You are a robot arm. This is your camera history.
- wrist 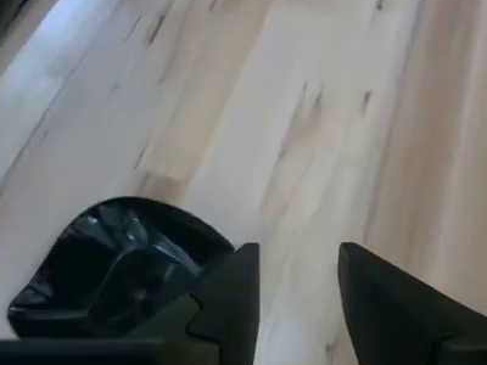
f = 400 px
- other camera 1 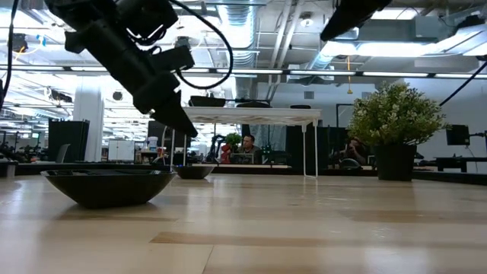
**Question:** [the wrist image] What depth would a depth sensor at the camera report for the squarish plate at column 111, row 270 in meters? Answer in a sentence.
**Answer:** The camera sees the squarish plate at column 111, row 270 at a depth of 0.198 metres.

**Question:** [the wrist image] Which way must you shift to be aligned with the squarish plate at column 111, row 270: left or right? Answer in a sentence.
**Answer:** To line up with the squarish plate at column 111, row 270, the gripper must shift left.

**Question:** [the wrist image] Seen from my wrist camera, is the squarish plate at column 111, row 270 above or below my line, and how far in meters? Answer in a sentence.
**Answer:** In gripper coordinates, the vertical delta from the gripper's pointing axis to the squarish plate at column 111, row 270 is 0.048 metres down.

